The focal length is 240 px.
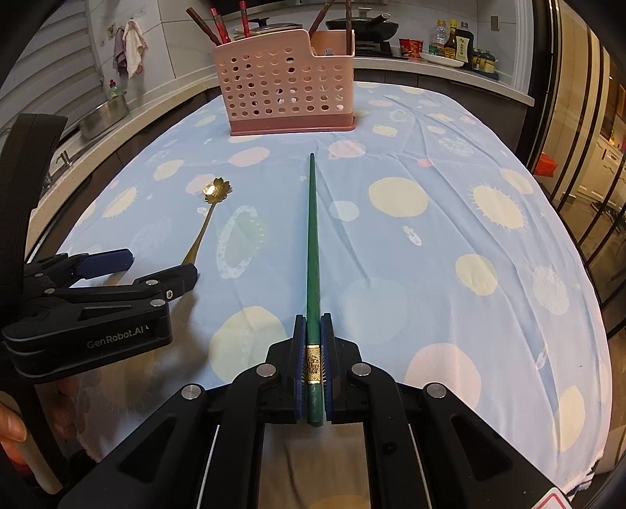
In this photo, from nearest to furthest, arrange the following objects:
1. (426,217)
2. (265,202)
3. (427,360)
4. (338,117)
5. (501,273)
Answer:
(427,360) → (501,273) → (426,217) → (265,202) → (338,117)

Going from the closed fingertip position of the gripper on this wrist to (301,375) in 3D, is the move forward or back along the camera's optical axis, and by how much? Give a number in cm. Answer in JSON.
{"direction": "back", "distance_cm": 5.1}

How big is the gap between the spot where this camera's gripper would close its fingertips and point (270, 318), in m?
0.03

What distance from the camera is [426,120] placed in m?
0.31

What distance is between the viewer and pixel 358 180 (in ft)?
0.68

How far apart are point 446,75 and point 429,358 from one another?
3.043ft

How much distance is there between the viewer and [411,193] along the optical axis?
19.2cm

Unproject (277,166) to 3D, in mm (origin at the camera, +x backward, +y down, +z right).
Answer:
(-234, -100, -39)

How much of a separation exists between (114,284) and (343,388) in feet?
0.67

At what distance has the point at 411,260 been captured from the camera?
0.490 ft

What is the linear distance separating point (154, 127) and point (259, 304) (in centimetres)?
72.5

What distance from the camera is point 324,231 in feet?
0.56

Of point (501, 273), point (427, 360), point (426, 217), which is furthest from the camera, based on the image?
point (426, 217)

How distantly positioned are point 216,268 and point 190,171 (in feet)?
0.57

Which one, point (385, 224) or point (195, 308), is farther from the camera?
point (385, 224)

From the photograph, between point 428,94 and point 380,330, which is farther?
point 428,94

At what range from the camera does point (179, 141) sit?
0.34m

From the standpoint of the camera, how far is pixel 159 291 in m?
0.10

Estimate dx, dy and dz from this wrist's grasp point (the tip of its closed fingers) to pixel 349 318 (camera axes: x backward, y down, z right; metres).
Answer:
(0.000, -0.006, 0.018)

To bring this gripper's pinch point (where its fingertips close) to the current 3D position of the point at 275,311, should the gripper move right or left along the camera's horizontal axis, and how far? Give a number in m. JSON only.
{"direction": "left", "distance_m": 0.024}

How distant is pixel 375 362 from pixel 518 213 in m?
0.21

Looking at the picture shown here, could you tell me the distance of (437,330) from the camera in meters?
0.12

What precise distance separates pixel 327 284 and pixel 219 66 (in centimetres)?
31.9

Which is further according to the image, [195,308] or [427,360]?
[195,308]

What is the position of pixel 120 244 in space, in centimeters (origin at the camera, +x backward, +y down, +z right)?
(-18.9, -1.9, -19.8)

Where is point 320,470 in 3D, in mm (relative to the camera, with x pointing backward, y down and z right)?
(-81, 95, 3)

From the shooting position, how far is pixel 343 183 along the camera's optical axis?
0.21 metres
